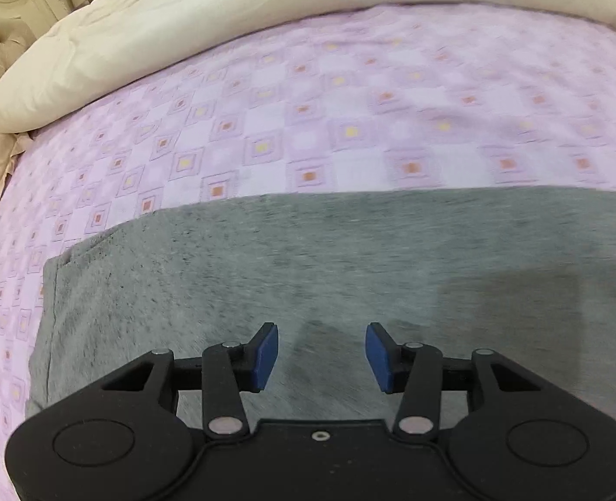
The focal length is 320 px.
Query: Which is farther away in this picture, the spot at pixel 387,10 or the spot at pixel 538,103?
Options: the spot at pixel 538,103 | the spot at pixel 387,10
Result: the spot at pixel 387,10
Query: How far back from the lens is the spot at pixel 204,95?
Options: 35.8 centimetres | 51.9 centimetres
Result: 35.8 centimetres
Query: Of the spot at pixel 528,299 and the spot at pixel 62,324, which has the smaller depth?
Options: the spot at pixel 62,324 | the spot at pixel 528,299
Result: the spot at pixel 528,299
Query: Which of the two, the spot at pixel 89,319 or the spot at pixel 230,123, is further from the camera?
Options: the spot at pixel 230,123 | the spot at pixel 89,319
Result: the spot at pixel 230,123
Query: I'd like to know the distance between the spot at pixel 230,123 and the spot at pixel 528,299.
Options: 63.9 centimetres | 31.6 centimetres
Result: 31.6 centimetres
